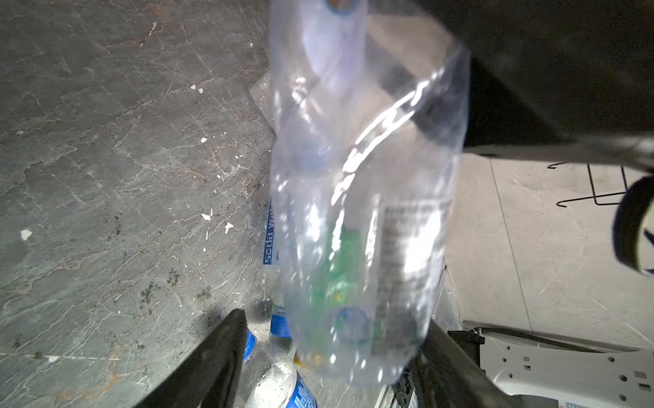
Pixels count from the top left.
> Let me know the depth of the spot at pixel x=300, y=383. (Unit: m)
0.225 m
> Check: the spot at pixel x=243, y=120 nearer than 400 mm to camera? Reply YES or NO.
YES
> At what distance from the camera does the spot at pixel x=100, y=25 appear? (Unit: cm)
19.4 cm
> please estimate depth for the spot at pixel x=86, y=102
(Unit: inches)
7.1 in
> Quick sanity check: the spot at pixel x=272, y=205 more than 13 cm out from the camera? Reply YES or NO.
YES
